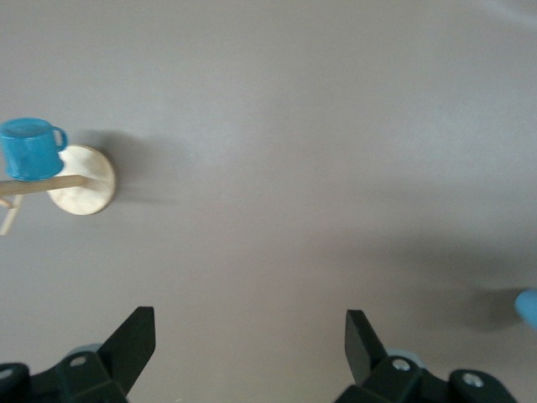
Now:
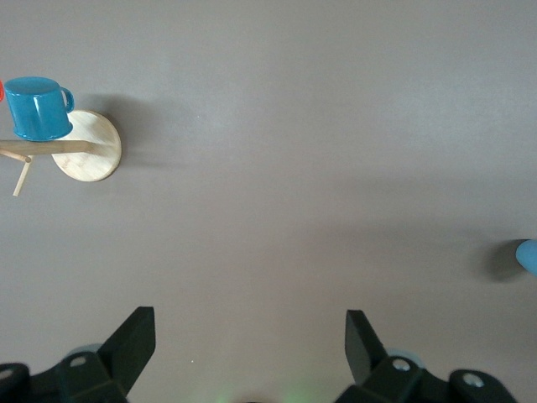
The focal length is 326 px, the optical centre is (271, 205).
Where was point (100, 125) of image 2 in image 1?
[95, 160]
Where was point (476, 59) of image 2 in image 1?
[471, 104]
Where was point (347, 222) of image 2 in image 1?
[339, 264]
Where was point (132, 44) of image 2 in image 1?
[130, 83]
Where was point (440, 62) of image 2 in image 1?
[435, 106]
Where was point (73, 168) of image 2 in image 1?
[66, 201]
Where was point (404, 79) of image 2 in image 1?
[399, 122]
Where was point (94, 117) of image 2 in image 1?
[89, 153]
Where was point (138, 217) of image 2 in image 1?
[129, 252]
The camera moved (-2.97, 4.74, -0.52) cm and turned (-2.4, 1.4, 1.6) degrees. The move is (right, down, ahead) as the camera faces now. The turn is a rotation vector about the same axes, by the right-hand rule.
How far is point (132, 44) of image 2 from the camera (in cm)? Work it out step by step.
Match in image 1: (130, 83)
Lens distortion: small
Without the rotation = (130, 83) rotated by (2.4, -1.4, -1.6) degrees = (114, 70)
Parallax in y = 70 - 44 = 26 px
Pixels from centre = 70 - 205 = -135 px
Depth = (focal length * move down - pixels from centre * move ahead) / parallax = (326 * 4.74 - (-135) * (-0.52)) / 26 = (1545.24 - 70.2) / 26 = 1475.04 / 26 = 56.7 cm
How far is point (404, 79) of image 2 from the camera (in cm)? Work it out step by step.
Match in image 1: (399, 122)
Lens distortion: small
Without the rotation = (399, 122) rotated by (2.4, -1.4, -1.6) degrees = (389, 105)
Parallax in y = 105 - 79 = 26 px
Pixels from centre = 105 - 205 = -100 px
Depth = (focal length * move down - pixels from centre * move ahead) / parallax = (326 * 4.74 - (-100) * (-0.52)) / 26 = (1545.24 - 52) / 26 = 1493.24 / 26 = 57.4 cm
